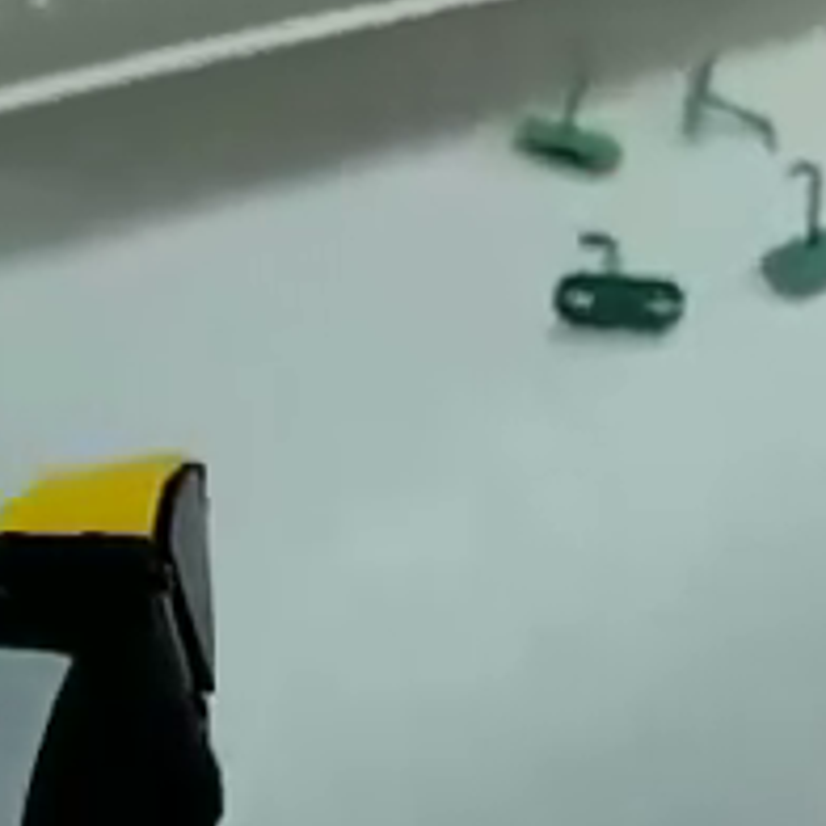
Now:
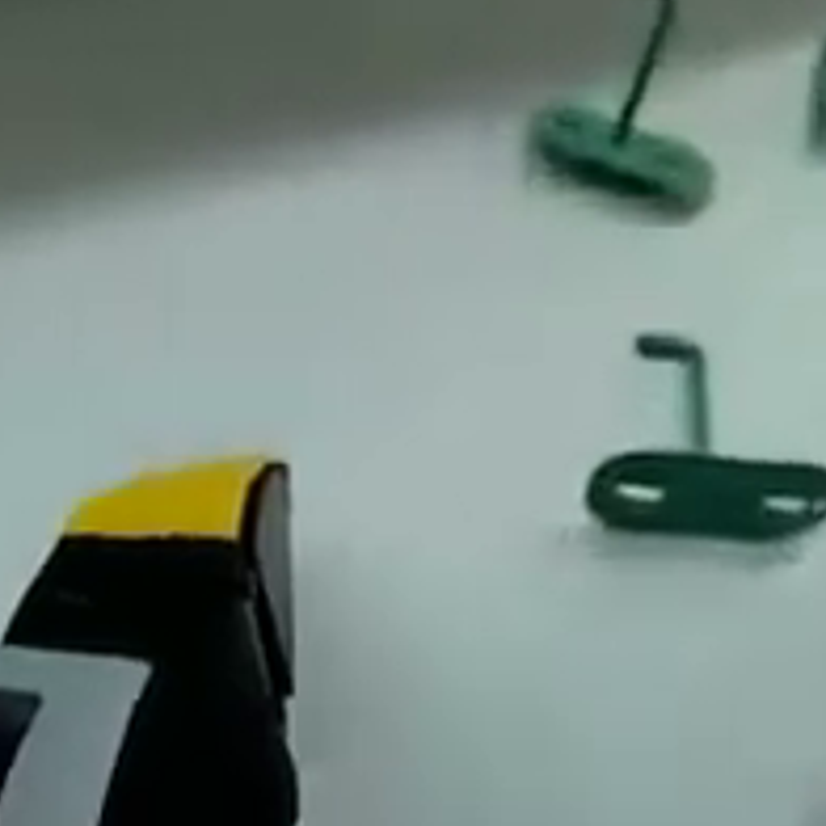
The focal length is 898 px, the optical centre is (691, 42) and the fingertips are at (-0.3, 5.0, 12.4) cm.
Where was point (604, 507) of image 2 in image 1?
[559, 310]
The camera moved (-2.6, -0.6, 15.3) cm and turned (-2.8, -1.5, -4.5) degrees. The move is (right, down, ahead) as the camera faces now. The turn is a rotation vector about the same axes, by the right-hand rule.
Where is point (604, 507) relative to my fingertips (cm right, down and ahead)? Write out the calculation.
Match in image 1: (559, 310)
Lens distortion: too large to triangulate
Estimated depth: about 13.6 cm
Right of the camera: about -1.5 cm
Down from the camera: about 7.8 cm
From the fingertips = (right, down, depth) - fingertips = (-1.5, 7.8, 13.6) - (-0.3, 5.0, 12.4) = (-1.2, 2.8, 1.2) cm
Between the fingers? no
